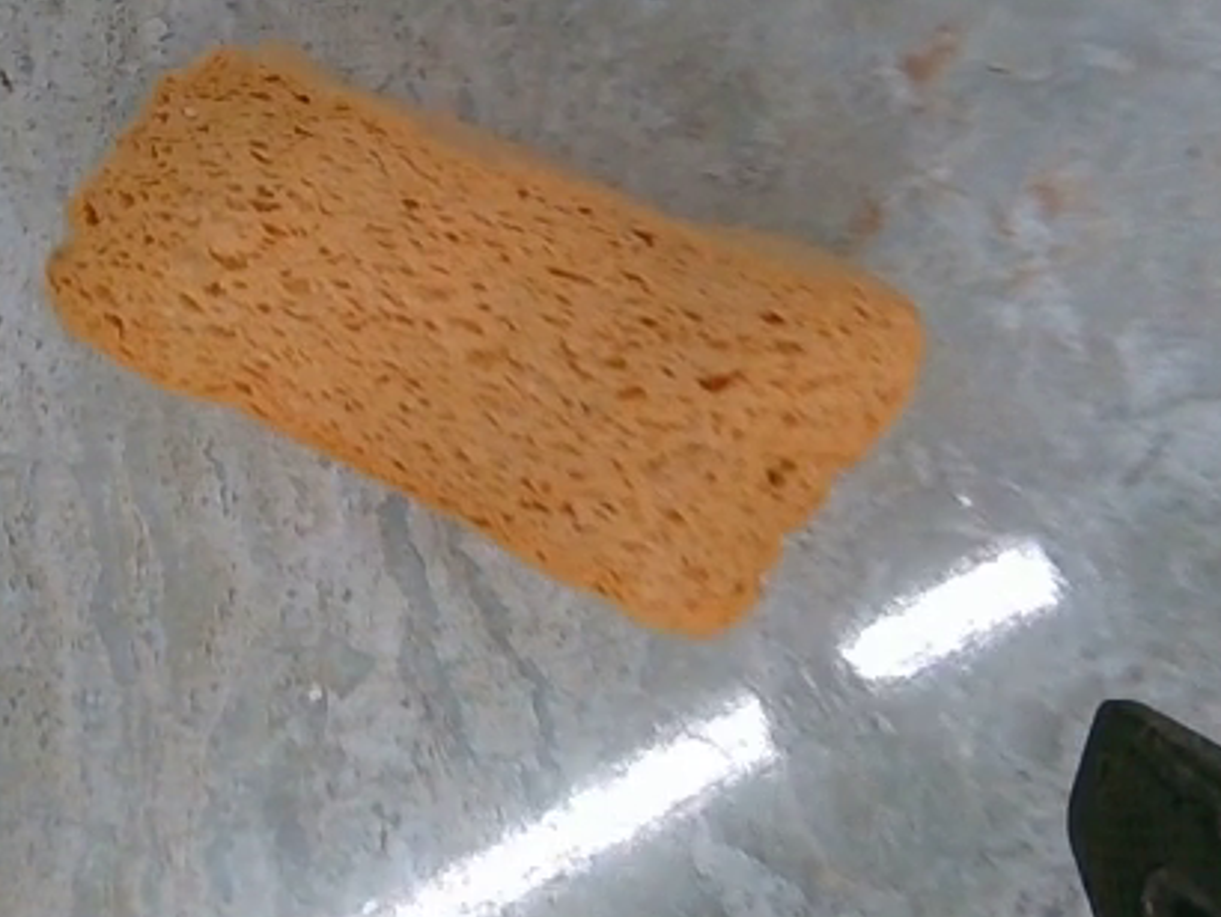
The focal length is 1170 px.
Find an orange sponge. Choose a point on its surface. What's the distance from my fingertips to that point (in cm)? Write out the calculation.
Where the fingertips would meet: pixel (509, 769), depth ≈ 9.5 cm
Orange sponge: pixel (480, 328), depth ≈ 15.8 cm
Ahead = object depth - fingertip depth = 15.8 - 9.5 = 6.3 cm
Right of the fingertips ≈ -0.3 cm
Down from the fingertips ≈ -3.7 cm
Total distance = sqrt(ahead^2 + right^2 + down^2) = sqrt(6.3^2 + (-0.3)^2 + (-3.7)^2) = 7.3 cm
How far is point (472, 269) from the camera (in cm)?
15.6
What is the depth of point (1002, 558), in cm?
18.6
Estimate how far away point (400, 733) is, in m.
0.199
